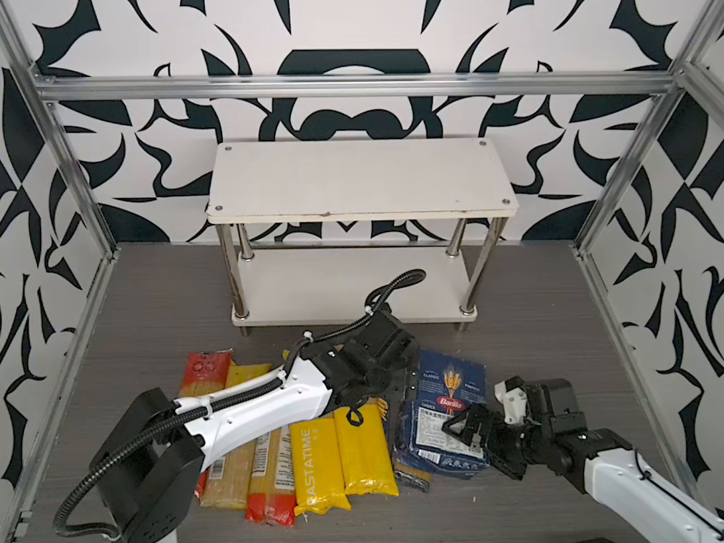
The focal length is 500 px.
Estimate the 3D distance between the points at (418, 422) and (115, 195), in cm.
84.7
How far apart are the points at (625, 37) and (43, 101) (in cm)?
108.2
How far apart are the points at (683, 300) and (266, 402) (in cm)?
84.6
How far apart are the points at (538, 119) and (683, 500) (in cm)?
76.5
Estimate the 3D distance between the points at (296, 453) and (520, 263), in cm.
75.5
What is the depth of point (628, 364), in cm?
106.7
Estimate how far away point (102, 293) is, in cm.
118.8
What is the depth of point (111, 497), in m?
0.464
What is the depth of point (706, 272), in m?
0.882
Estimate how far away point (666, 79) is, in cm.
94.2
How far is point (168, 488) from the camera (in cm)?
44.9
